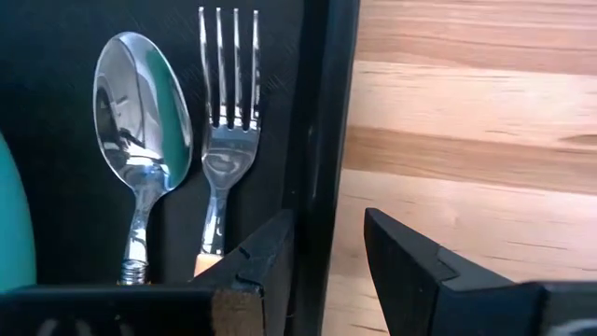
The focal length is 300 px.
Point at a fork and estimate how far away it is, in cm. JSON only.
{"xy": [230, 141], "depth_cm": 12.3}
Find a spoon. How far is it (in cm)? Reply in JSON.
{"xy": [144, 132], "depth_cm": 11.7}
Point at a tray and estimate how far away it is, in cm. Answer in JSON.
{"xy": [57, 32], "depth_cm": 13.7}
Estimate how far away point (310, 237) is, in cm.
10.8
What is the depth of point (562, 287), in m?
0.04
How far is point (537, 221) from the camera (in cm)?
11.6
